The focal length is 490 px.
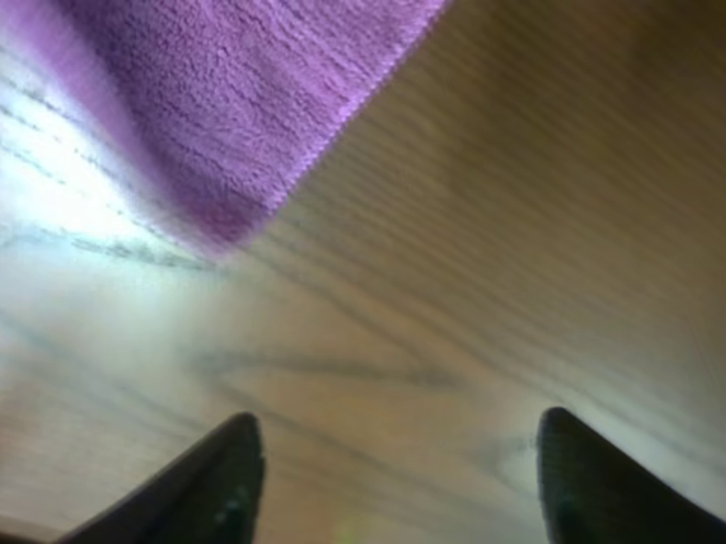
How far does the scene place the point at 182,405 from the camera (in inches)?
8.51

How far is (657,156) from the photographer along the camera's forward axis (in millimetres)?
165

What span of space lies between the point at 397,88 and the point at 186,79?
0.209ft

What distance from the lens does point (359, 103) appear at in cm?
15.5

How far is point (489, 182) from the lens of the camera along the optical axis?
16.8 cm

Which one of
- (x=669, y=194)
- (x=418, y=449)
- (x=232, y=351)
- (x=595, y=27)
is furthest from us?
(x=418, y=449)

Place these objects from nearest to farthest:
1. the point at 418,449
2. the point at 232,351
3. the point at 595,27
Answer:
the point at 595,27, the point at 232,351, the point at 418,449

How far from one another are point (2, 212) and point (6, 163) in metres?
0.02

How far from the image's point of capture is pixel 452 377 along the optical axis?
0.21m

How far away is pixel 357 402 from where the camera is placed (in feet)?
0.71

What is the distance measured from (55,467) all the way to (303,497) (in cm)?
11.5

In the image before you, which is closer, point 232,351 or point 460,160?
point 460,160

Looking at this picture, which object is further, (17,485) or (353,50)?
(17,485)

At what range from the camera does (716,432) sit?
0.24 metres

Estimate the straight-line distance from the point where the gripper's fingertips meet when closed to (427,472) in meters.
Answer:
0.16

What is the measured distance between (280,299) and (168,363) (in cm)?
5.6

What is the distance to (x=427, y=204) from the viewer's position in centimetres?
17.2

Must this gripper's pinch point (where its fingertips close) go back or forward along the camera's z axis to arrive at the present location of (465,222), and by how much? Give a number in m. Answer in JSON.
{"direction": "forward", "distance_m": 0.081}

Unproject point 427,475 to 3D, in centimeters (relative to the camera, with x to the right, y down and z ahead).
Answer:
(3.3, 10.2, 24.4)

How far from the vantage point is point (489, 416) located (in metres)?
0.23

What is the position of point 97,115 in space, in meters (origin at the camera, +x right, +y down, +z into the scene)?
(-0.082, -0.048, 0.155)

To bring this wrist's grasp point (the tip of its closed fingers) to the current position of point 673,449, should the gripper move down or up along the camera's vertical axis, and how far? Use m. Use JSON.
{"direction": "down", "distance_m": 0.057}

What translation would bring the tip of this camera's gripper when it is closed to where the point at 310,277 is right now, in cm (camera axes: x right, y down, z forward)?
(-2.5, -3.2, 9.1)

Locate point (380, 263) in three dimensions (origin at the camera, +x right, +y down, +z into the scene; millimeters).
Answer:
(7, -3, 184)

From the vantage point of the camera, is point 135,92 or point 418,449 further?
point 418,449

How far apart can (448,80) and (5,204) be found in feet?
0.50

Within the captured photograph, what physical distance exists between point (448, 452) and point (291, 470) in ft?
0.25
